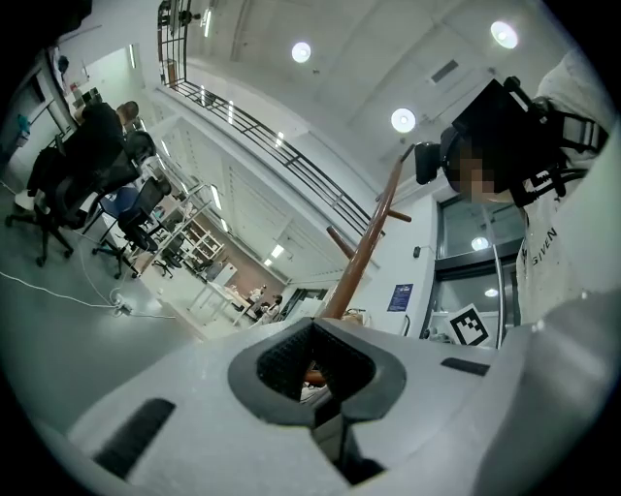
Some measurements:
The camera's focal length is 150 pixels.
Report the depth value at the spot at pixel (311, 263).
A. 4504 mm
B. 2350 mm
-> A
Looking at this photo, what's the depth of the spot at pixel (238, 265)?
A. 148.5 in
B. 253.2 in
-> B
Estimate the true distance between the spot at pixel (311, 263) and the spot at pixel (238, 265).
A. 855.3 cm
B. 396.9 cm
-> B
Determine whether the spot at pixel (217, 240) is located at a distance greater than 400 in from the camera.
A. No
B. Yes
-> A
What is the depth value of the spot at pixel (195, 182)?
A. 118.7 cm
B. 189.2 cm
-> B
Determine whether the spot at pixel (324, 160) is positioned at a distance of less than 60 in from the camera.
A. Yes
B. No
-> B
